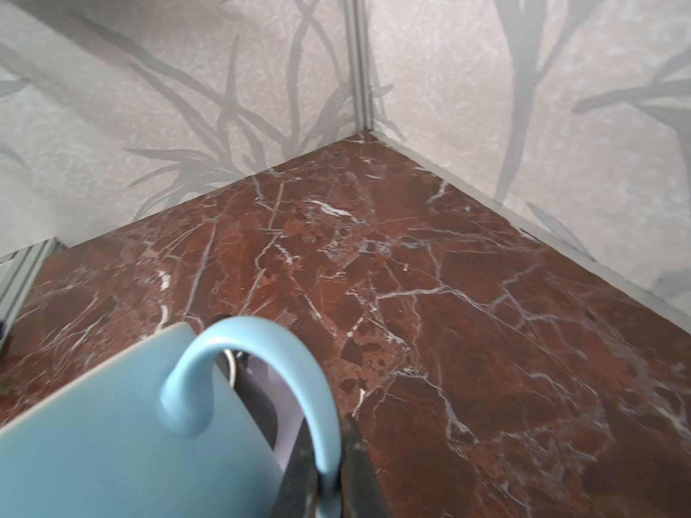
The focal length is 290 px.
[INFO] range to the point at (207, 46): 52.4 cm
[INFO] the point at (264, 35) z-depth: 55.4 cm
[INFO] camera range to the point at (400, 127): 62.5 cm
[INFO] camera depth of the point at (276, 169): 61.9 cm
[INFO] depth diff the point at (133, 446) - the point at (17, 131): -39.8 cm
